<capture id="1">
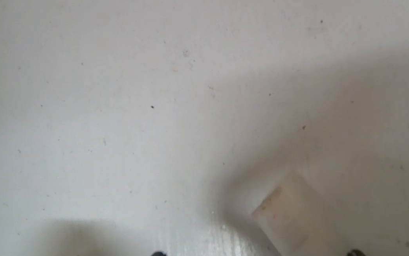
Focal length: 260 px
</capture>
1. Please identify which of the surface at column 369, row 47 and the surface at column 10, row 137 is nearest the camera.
The surface at column 369, row 47.
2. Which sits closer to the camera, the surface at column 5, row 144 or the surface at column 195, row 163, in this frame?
The surface at column 195, row 163.
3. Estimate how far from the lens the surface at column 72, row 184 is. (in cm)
16.1 centimetres.
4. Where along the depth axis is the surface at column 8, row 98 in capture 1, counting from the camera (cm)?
18.8 centimetres.
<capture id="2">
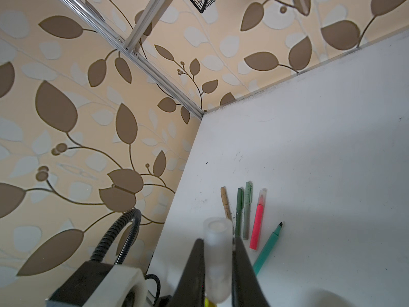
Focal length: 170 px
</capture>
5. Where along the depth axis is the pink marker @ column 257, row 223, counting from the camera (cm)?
40.0 centimetres.
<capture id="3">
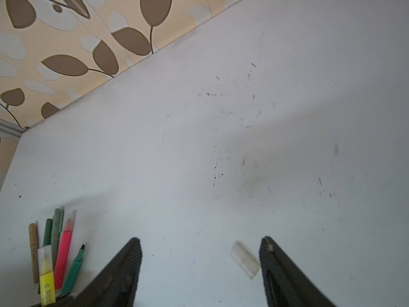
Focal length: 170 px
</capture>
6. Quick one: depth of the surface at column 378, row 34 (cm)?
25.2 centimetres.
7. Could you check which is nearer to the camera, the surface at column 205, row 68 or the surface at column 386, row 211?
The surface at column 386, row 211.
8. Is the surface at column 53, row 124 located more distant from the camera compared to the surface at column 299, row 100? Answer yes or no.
Yes.
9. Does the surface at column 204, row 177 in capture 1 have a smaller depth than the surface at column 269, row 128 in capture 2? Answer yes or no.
Yes.
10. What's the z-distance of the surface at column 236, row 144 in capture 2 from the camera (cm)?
59.9 centimetres.
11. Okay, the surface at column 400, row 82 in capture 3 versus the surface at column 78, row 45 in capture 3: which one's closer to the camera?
The surface at column 400, row 82 in capture 3.
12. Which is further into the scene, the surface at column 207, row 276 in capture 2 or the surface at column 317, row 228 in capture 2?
The surface at column 317, row 228 in capture 2.
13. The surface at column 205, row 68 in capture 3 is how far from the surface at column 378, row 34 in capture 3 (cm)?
27.7 centimetres.
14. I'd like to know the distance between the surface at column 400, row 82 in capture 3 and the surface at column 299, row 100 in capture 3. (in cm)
11.2 centimetres.
